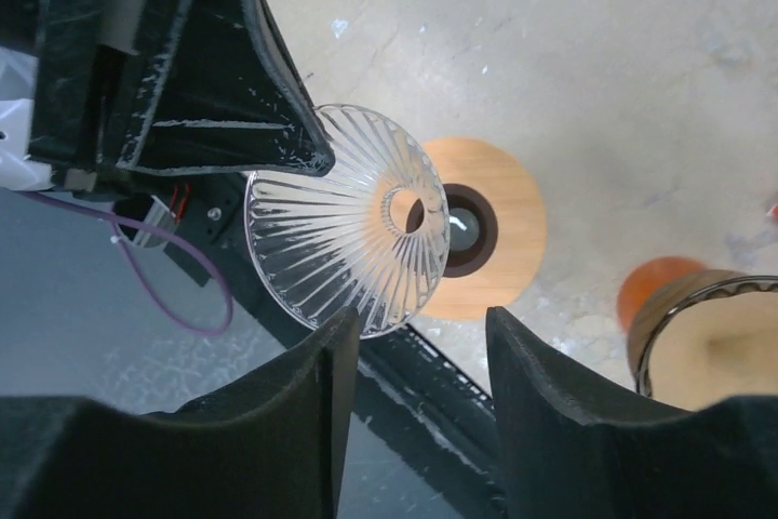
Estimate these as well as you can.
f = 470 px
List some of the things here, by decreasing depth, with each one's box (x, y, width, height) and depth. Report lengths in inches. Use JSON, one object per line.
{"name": "orange ball", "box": [617, 256, 90, 76], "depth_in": 16.1}
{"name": "round wooden coaster", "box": [421, 137, 126, 183], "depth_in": 11.6}

